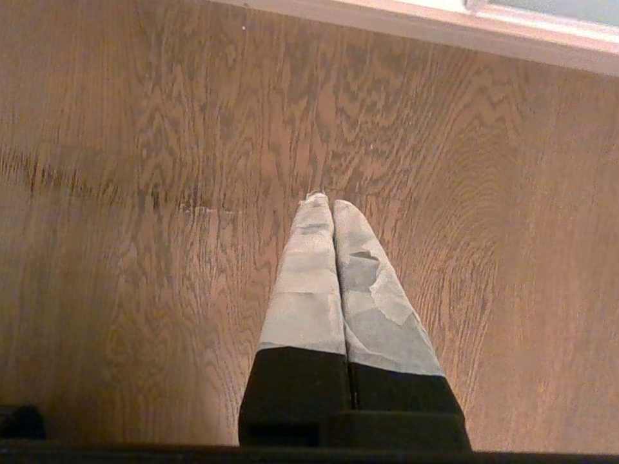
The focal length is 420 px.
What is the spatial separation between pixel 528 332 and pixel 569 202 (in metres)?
0.211

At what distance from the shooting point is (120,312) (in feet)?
1.944

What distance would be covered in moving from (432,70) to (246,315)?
0.458m

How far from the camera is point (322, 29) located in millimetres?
605

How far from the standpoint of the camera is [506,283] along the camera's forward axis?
2.128ft

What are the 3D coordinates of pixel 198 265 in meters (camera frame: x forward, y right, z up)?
(0.601, -0.164, -0.049)

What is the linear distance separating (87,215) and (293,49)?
382mm

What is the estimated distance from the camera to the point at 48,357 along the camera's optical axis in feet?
1.918

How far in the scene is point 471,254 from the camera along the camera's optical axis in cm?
64.2

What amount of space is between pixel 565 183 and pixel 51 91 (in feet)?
2.540

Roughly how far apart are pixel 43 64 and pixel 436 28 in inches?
21.83

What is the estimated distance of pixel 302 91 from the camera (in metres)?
0.606

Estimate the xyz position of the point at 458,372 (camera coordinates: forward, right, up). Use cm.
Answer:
(64.5, 22.7, -21.7)

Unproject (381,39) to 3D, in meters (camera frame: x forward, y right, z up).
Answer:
(0.615, 0.105, 0.283)

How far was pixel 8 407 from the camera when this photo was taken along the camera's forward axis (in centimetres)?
57.5

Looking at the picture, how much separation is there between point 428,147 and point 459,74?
11.9cm

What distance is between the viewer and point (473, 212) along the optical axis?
0.641 metres

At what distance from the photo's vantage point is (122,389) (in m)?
0.599
